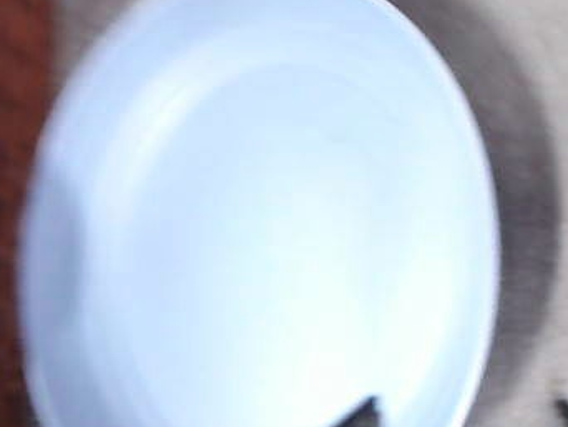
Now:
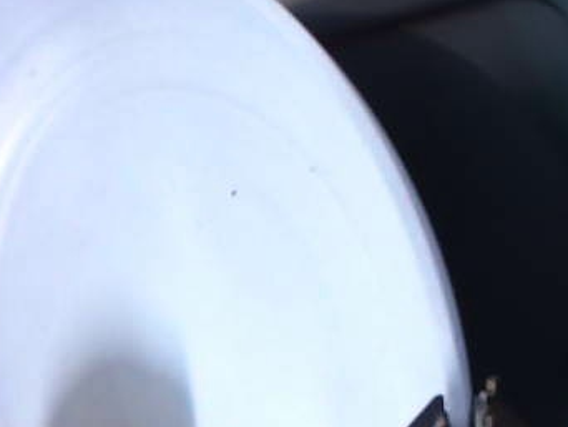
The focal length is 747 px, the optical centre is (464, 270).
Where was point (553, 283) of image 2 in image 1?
out of view
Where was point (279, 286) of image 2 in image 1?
out of view
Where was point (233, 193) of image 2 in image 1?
out of view
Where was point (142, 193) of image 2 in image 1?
out of view
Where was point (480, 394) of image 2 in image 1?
on the gripper
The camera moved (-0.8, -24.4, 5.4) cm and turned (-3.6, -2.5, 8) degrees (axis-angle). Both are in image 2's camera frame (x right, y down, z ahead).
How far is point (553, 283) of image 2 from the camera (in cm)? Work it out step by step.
In image 1: out of view, so can't triangulate
Estimated depth ≈ 14.9 cm
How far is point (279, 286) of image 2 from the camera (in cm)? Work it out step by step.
In image 1: out of view, so can't triangulate
Estimated depth ≈ 16.7 cm
